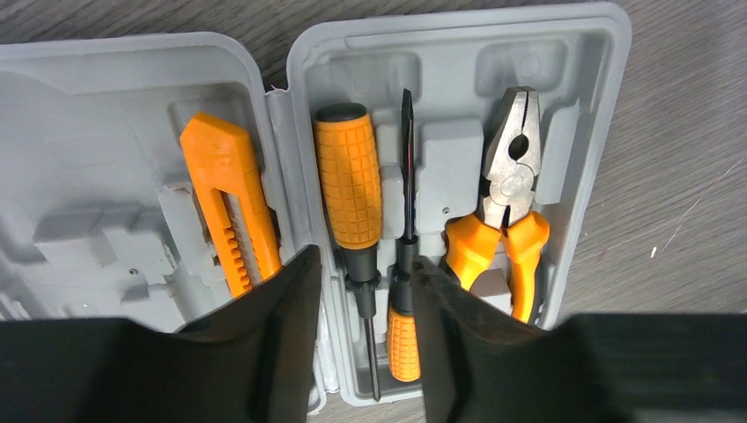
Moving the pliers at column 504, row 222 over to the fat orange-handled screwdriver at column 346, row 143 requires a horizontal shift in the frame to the left.
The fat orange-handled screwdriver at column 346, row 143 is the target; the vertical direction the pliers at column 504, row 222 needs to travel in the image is up.
